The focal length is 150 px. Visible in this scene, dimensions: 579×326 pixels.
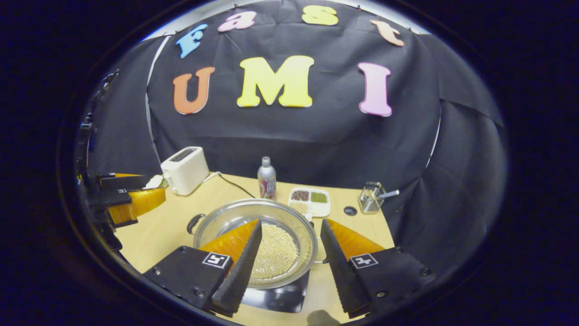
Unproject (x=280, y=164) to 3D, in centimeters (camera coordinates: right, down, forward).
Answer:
(-5.1, -1.4, 71.0)

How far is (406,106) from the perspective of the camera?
18.47 inches

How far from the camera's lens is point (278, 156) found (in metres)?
0.691

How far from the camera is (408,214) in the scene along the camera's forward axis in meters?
0.654

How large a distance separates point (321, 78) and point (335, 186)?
60.0 cm

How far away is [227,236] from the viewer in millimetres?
108

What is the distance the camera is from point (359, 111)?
53.5 centimetres

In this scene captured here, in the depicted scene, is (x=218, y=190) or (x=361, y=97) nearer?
(x=361, y=97)

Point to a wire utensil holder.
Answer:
(371, 198)

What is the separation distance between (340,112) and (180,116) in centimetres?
86.6

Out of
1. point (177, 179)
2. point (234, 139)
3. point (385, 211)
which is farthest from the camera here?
point (385, 211)

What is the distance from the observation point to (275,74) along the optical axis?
1.669 ft

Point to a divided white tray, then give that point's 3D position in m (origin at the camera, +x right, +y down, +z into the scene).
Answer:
(310, 200), at (0.073, 0.151, 0.549)

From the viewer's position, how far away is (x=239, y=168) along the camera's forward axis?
0.744 m

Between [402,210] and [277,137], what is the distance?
953 millimetres

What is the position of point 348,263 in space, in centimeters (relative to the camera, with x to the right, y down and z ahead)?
(3.6, 7.0, 6.8)

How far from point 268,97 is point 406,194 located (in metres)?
0.998

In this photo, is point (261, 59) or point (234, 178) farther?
point (234, 178)

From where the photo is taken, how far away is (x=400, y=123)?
0.519 meters
